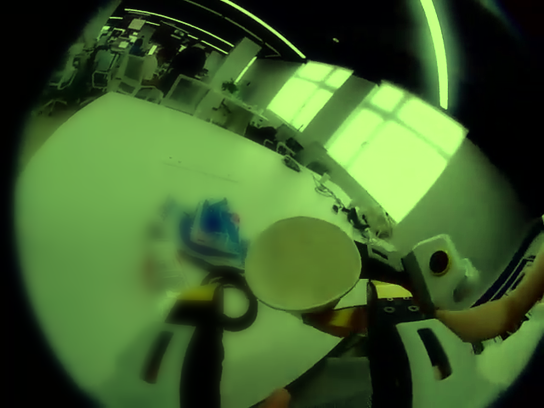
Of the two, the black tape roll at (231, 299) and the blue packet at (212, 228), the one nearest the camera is the black tape roll.
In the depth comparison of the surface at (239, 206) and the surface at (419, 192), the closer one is the surface at (239, 206).
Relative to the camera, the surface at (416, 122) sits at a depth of 193 cm.
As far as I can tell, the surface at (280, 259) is 13 cm from the camera.
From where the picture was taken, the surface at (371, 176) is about 238 cm away.
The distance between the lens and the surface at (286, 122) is 354 cm.
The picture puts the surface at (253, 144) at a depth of 112 cm.
